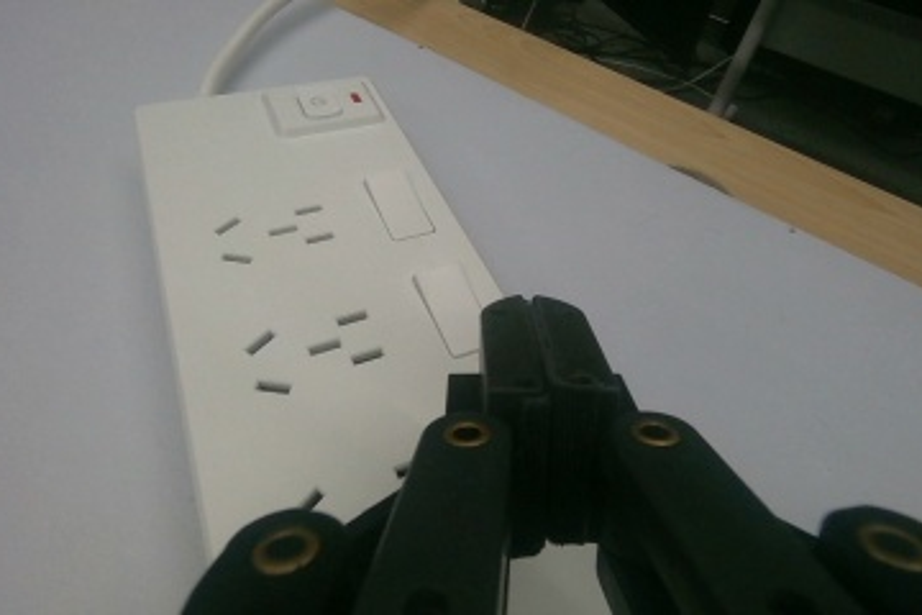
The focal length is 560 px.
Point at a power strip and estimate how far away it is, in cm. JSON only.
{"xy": [326, 280], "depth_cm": 15.2}
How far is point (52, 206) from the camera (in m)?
0.191
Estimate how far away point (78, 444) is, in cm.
14.0
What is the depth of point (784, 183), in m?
0.281
